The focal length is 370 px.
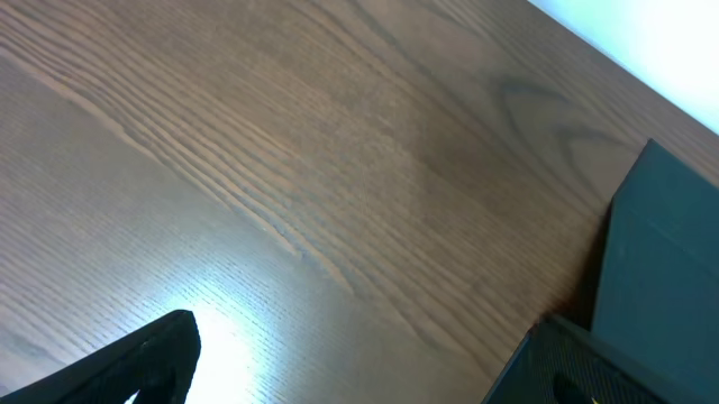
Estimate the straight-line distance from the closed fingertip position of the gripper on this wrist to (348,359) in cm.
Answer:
27.0

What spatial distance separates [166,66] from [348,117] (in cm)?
18.1

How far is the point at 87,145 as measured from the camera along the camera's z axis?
1.100ft

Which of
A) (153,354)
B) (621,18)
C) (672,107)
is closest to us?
(153,354)

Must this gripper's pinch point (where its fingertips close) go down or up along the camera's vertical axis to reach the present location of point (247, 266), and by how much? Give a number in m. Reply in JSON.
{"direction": "down", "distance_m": 0.026}

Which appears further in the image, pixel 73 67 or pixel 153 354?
pixel 73 67

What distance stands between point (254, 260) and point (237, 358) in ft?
0.295

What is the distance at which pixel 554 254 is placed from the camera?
364 millimetres

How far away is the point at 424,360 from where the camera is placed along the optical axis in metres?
0.346

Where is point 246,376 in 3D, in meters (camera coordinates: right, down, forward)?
(-0.107, 0.159, 0.332)

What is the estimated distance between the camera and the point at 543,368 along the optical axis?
89 mm

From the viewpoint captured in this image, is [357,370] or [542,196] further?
[542,196]

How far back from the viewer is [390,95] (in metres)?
0.362

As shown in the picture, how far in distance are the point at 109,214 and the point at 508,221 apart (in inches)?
14.92

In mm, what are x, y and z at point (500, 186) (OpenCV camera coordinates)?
(138, -16, 365)

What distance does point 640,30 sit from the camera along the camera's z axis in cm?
36.0

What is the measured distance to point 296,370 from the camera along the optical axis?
0.336 m

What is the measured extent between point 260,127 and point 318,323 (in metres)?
0.194

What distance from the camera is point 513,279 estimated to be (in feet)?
1.176

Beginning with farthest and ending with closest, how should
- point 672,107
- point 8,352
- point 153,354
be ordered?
point 672,107 → point 8,352 → point 153,354

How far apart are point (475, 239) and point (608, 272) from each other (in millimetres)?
116

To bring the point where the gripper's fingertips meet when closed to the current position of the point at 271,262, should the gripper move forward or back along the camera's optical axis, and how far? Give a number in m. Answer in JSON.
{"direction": "forward", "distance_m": 0.246}

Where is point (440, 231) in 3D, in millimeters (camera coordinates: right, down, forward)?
(76, 28, 356)

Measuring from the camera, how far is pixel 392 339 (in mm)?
345

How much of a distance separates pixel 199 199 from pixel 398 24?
0.856 feet

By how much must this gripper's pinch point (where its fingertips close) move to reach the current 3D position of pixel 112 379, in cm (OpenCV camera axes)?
(-4.4, -0.2, -3.1)

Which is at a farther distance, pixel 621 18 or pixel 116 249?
pixel 621 18
